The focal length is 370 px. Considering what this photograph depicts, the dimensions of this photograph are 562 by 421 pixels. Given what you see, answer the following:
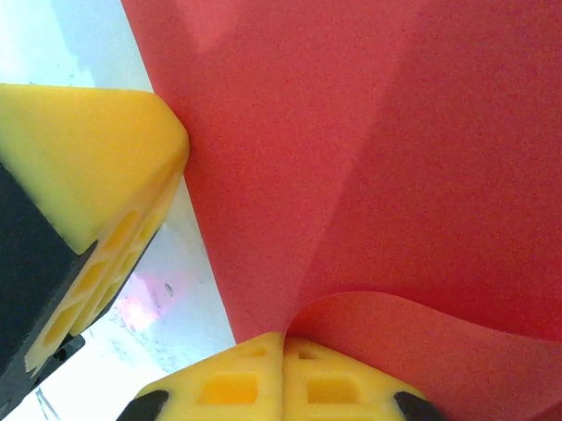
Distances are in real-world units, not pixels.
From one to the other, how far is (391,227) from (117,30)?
9.6 centimetres

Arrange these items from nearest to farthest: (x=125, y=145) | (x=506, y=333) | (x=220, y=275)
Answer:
(x=506, y=333) < (x=125, y=145) < (x=220, y=275)

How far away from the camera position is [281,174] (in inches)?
3.04

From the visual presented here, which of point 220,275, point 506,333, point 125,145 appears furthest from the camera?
point 220,275

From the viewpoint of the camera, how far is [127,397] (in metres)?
0.22

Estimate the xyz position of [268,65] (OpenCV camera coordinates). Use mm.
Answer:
(-3, -28, 71)

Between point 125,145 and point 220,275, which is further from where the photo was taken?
point 220,275

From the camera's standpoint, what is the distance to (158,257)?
13.0cm

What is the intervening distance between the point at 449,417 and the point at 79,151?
8.1 cm

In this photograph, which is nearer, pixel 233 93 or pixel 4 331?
pixel 4 331

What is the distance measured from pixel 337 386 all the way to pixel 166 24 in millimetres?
91

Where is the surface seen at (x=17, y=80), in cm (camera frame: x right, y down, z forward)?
(-13.1, -6.5, 18.0)

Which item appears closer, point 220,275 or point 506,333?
point 506,333

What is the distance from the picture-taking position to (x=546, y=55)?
43 millimetres

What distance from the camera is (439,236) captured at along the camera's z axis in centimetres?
5.7

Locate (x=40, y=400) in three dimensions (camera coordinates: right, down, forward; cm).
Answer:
(-39.2, 31.0, 58.6)

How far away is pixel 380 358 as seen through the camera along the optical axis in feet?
0.23

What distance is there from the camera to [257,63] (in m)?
0.07

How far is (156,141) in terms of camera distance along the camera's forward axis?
0.269 ft

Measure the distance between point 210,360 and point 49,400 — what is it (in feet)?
1.92

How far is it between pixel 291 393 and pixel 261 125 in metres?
0.05

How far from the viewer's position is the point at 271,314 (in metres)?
0.09

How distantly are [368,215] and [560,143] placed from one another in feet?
0.10
